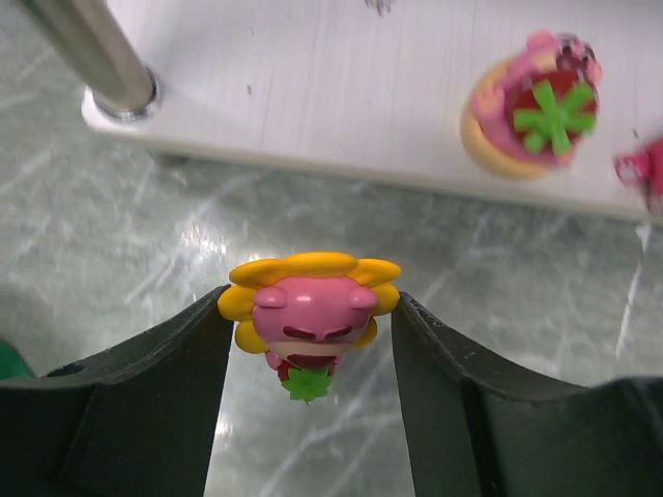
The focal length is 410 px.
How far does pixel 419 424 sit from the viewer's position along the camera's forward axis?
10.6 centimetres

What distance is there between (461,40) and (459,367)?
7.27 inches

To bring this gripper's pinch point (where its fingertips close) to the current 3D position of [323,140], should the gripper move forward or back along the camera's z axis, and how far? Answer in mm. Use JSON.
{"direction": "forward", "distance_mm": 40}

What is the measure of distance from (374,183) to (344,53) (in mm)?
83

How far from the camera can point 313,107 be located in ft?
0.630

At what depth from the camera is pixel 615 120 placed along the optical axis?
20.4 centimetres

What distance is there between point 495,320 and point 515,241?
52mm

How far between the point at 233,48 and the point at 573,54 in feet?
0.494

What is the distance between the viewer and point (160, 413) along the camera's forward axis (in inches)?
3.35

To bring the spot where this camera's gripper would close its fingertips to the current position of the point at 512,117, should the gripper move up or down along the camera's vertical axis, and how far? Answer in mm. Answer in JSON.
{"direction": "up", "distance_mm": 70}

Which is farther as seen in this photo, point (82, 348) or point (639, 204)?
point (82, 348)

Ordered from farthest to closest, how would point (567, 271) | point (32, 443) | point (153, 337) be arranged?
point (567, 271)
point (153, 337)
point (32, 443)

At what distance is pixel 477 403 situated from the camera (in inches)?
2.52

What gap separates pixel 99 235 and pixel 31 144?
0.234 feet

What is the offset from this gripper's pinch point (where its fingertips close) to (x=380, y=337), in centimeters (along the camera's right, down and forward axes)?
(3.6, 3.4, 9.3)

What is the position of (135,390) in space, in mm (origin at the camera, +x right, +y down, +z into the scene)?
(-36, 26, 74)

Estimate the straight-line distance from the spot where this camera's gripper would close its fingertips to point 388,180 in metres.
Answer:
0.078

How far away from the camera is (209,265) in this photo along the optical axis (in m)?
0.240

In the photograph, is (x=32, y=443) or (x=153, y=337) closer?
(x=32, y=443)

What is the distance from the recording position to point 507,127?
0.547 ft

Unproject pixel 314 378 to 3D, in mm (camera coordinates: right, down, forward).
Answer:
(-5, 42, 135)

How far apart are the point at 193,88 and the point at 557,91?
0.154 metres

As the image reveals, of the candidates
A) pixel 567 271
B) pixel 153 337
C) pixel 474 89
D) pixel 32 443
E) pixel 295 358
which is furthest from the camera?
pixel 567 271

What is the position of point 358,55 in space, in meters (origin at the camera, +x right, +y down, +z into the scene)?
(0.014, -0.096, 0.198)

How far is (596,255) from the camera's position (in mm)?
261

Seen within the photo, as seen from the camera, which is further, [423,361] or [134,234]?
[134,234]

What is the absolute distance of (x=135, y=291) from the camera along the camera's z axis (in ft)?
0.770
